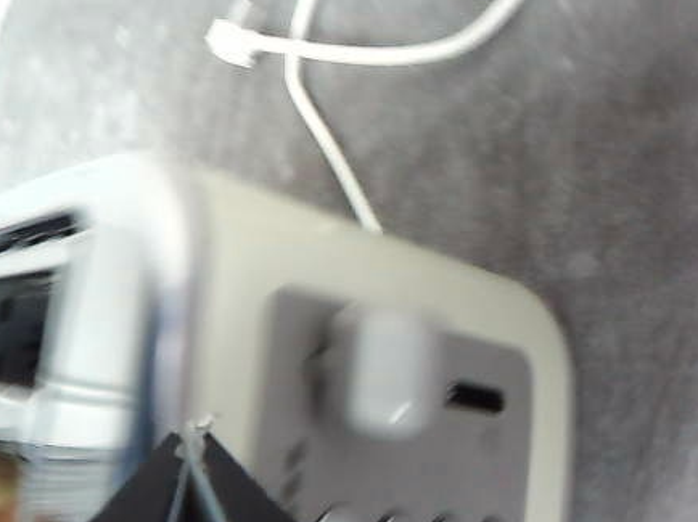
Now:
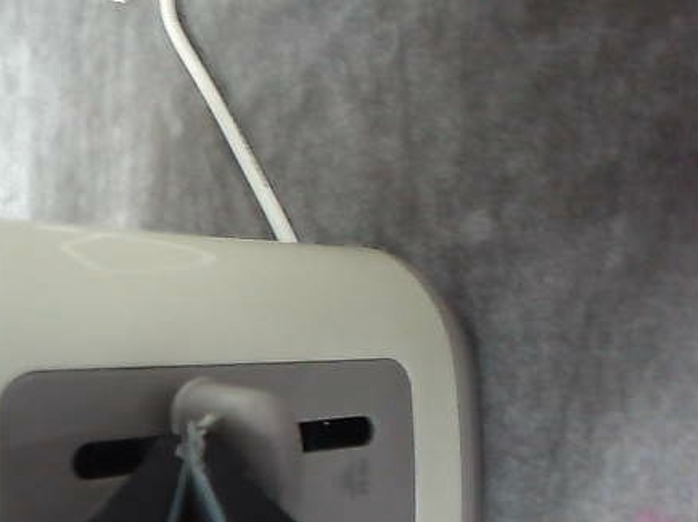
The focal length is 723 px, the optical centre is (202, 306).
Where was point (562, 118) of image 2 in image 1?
[665, 180]
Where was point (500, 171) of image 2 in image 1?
[607, 220]
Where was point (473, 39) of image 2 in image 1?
[589, 114]
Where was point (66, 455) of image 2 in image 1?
[297, 360]
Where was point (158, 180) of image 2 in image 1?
hidden
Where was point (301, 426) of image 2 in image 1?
[453, 384]
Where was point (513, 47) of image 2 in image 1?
[626, 123]
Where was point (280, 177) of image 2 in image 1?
[391, 218]
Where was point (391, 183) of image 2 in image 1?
[502, 227]
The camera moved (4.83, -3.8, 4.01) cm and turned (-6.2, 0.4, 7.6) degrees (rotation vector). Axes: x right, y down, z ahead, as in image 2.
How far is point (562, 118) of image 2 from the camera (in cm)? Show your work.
Same point in image 1: (665, 180)
Lens distortion: small
With the camera's turn undone = (665, 180) rotated by (6.2, -0.4, -7.6) degrees = (645, 36)
Disparity in x = 645 - 562 = 83 px
Pixels from centre = 645 - 202 = 443 px
Depth = (focal length * move right - pixels from centre * move ahead) / disparity = (723 * 4.83 - 443 * 4.01) / 83 = (3492.09 - 1776.43) / 83 = 1715.66 / 83 = 20.7 cm
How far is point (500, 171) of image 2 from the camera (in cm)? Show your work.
Same point in image 1: (607, 220)
Lens distortion: small
With the camera's turn undone = (607, 220) rotated by (6.2, -0.4, -7.6) degrees = (589, 86)
Disparity in x = 589 - 500 = 89 px
Pixels from centre = 589 - 202 = 387 px
Depth = (focal length * move right - pixels from centre * move ahead) / disparity = (723 * 4.83 - 387 * 4.01) / 89 = (3492.09 - 1551.87) / 89 = 1940.22 / 89 = 21.8 cm
